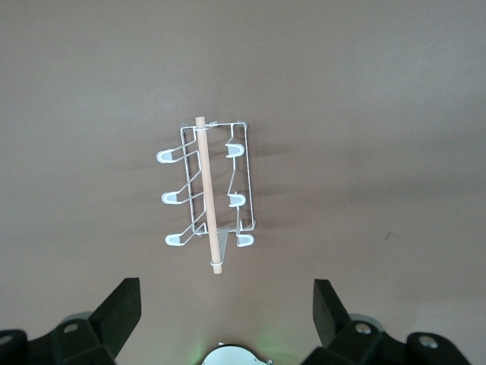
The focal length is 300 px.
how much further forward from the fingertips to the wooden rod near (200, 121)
around 27.7 centimetres
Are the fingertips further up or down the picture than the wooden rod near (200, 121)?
down
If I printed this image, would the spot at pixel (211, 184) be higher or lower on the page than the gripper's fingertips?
higher
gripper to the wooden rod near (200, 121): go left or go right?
left
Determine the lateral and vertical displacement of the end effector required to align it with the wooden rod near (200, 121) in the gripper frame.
5.6 centimetres to the left, 13.2 centimetres up
